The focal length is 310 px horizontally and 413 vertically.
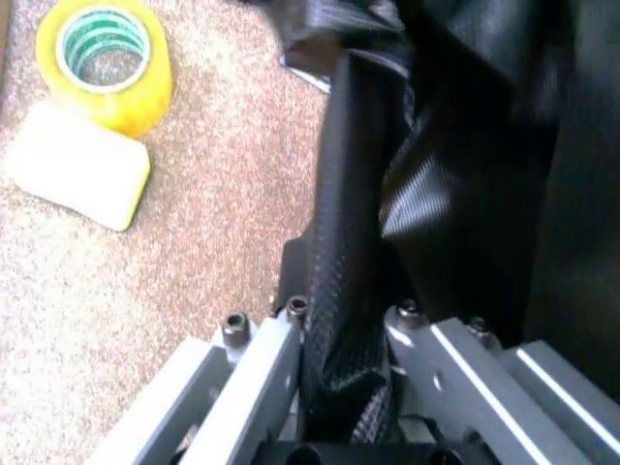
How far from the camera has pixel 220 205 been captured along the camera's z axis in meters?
0.358

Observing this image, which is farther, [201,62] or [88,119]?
[201,62]

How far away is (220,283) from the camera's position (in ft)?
1.101

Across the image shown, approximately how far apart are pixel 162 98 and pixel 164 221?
0.358ft

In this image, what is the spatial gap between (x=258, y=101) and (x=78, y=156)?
0.203 meters

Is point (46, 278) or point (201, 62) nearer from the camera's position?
point (46, 278)

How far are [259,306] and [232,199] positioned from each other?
0.099 metres

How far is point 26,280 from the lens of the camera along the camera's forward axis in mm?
292

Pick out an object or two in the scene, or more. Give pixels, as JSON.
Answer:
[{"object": "bag", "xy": [353, 292]}]

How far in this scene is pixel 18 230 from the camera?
0.989 ft

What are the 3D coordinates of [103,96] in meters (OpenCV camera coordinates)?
(-0.210, -0.105, 0.314)

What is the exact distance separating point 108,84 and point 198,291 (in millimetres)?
213

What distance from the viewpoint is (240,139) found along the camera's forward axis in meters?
0.385

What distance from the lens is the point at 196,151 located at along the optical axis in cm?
36.8

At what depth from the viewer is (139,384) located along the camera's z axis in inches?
11.57

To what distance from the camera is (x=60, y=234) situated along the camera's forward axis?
309 millimetres

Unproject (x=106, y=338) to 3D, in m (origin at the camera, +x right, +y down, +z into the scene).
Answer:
(-0.195, 0.075, 0.296)
